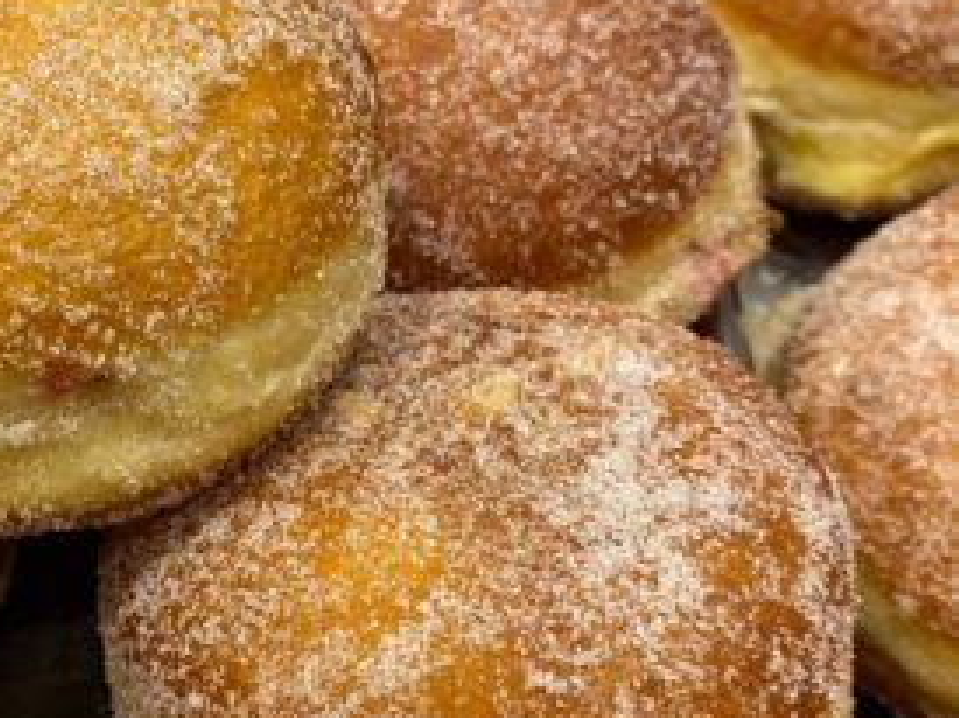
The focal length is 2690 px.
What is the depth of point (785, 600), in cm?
33.9
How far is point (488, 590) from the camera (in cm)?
33.1
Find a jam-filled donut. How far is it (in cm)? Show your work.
Pixel: (502, 635)
Edge pixels: (117, 691), (852, 586)
Apparent span = √((852 - 117)² + (691 - 586)²) = 742 px
Actual span ≈ 9.2 cm
Distance from the camera = focal length × actual span / apparent span = 2690 × 9.2 / 742 = 33.4 cm
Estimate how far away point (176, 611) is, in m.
0.34
